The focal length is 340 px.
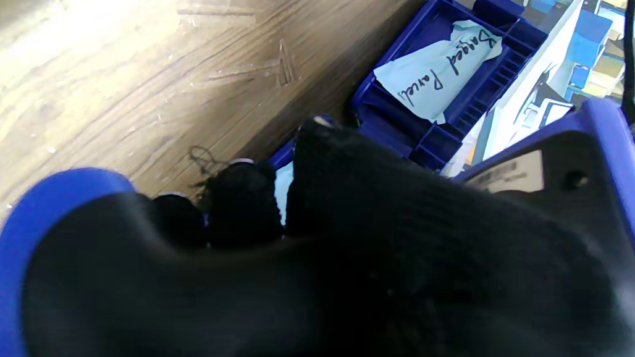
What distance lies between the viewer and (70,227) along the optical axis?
65 mm

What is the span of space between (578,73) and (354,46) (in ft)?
2.431

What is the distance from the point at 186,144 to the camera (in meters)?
0.235

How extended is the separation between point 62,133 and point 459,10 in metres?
0.426

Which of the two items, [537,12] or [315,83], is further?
[537,12]

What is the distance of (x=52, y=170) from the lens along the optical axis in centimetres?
16.4

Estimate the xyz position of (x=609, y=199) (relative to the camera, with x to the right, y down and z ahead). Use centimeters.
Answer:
(9.7, 0.7, 11.6)

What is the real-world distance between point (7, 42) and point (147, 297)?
0.125 m

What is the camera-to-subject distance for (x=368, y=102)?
40.7 centimetres

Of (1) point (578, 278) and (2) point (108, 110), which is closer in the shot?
(1) point (578, 278)

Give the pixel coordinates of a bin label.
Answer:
(443,71)

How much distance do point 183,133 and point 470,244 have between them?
0.201 meters

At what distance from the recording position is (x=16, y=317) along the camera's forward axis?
56 mm

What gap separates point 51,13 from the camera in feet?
0.410

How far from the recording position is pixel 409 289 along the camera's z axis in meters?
0.072

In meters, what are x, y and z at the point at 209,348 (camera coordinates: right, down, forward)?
(-0.020, 0.032, 0.061)

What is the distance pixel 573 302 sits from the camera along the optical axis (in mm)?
69

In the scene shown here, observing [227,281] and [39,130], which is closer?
[227,281]
